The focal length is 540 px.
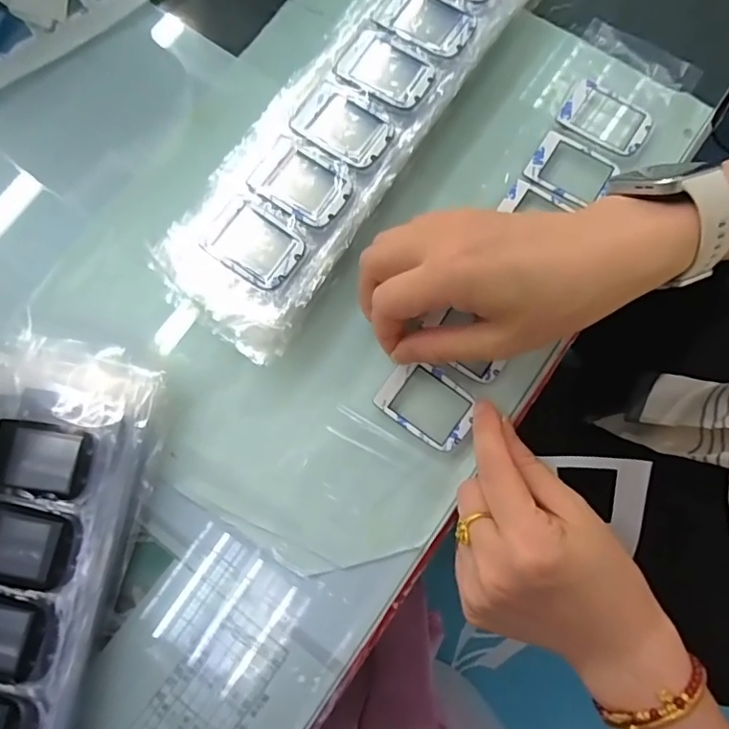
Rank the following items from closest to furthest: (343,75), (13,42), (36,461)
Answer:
1. (36,461)
2. (343,75)
3. (13,42)

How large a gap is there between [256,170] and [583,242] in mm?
174

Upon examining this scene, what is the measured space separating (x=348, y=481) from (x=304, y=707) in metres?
0.113

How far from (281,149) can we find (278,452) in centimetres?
16.7

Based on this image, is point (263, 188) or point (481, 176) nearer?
point (263, 188)

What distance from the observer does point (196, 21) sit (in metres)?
0.359

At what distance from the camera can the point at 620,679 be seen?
24.9 centimetres

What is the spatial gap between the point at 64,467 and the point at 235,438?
0.278 ft

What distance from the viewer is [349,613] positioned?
0.925ft

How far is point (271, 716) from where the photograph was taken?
0.884ft

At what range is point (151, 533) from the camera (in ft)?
0.958

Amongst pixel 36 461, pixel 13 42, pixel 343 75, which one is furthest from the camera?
pixel 13 42

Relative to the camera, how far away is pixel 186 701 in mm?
273

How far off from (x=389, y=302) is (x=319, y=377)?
72mm

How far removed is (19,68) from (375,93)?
24.3 centimetres

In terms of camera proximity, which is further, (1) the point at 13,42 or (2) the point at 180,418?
(1) the point at 13,42

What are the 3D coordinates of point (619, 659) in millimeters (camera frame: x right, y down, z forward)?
(117, 136, 248)

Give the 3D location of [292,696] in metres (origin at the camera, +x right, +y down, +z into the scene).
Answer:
(-0.036, 0.167, 0.271)

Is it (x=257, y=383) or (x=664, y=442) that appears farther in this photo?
(x=664, y=442)

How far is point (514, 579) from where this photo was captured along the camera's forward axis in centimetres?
23.2

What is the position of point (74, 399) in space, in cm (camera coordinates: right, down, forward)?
(-15.1, 1.8, 28.0)

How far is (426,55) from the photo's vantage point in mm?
301

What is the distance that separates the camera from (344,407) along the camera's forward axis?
11.81 inches
